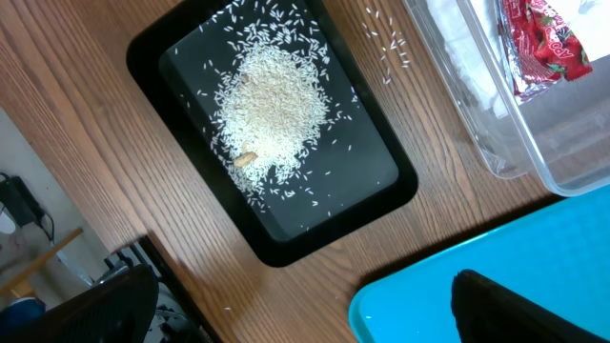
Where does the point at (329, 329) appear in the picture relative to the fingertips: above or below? below
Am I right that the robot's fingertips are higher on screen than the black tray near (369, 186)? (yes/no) no
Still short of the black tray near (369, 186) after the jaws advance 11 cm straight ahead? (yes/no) yes
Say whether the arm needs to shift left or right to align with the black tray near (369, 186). right
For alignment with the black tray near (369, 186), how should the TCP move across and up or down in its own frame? right 7.0 cm, down 9.4 cm
